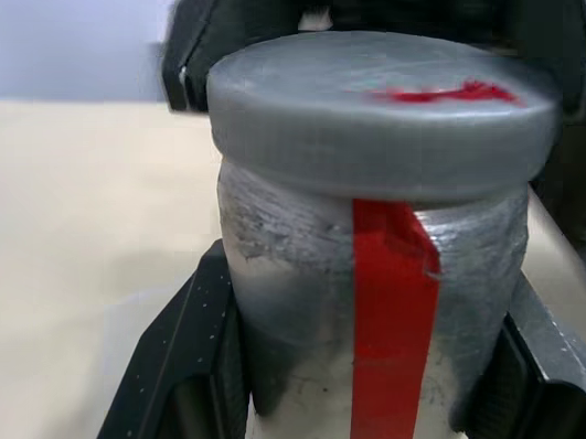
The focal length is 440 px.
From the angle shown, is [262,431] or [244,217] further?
[262,431]

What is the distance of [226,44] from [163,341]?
1.88 inches

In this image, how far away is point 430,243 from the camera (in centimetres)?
5.2

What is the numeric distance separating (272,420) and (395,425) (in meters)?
0.02

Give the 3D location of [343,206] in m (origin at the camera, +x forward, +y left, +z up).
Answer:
(0.052, -0.006, 0.002)

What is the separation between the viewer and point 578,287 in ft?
1.01

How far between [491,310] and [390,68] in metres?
0.04

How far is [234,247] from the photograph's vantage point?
0.06 meters

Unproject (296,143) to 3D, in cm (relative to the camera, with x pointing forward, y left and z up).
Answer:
(5.1, 0.0, 0.9)

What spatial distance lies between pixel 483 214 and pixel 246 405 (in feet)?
0.17

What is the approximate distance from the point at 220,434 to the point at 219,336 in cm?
1.4

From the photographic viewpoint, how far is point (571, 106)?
59 millimetres

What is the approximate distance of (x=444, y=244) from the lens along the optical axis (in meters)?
0.05

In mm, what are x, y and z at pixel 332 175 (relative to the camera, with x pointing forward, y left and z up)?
(51, -5, 5)

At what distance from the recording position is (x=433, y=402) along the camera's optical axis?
62mm

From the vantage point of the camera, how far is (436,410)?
0.206ft

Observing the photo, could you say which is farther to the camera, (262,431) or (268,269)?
(262,431)

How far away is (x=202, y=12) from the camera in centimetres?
6.8

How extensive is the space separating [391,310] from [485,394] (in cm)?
2.7

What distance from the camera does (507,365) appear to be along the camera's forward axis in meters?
0.06
